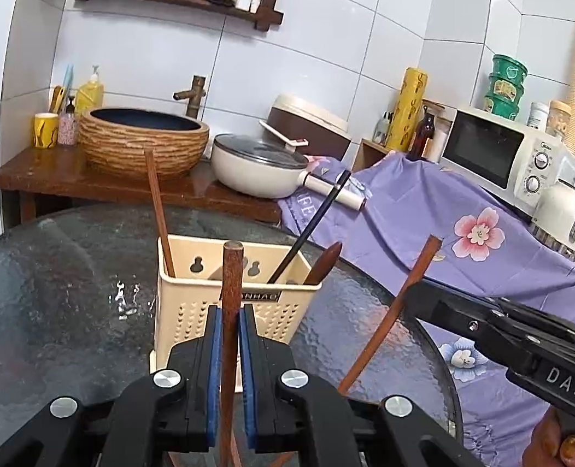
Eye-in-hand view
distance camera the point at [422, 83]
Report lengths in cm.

119.1 centimeters.

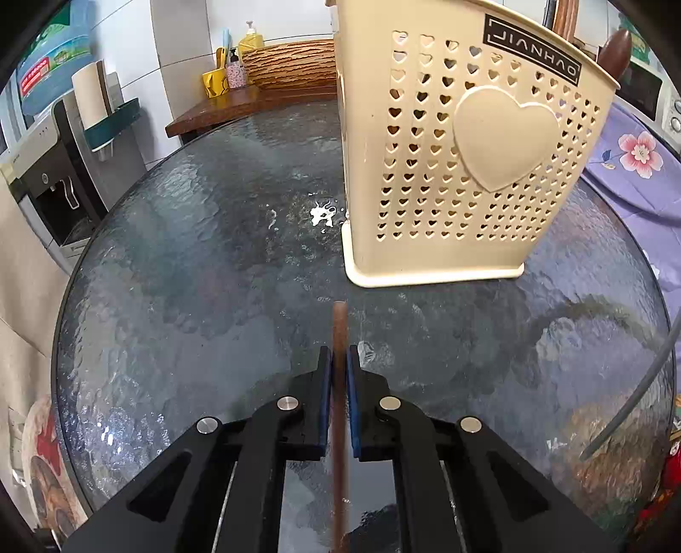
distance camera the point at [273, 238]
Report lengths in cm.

19.0 centimeters.

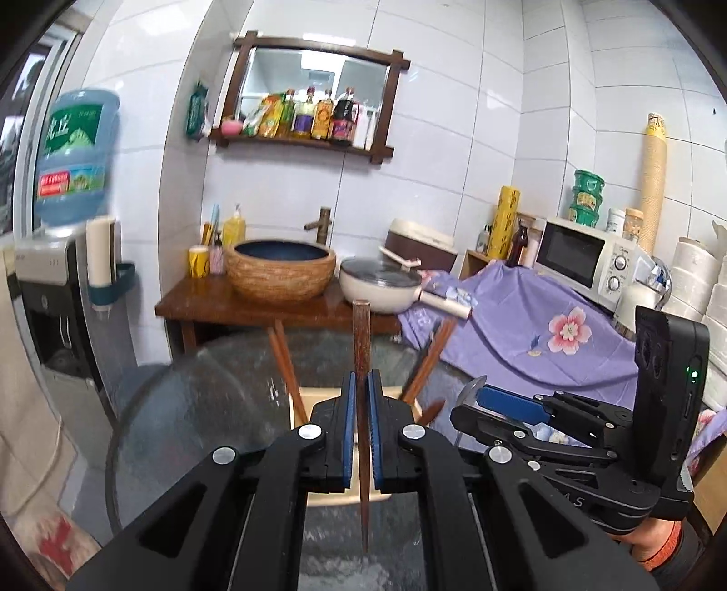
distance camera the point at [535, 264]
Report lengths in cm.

101.6 centimeters.

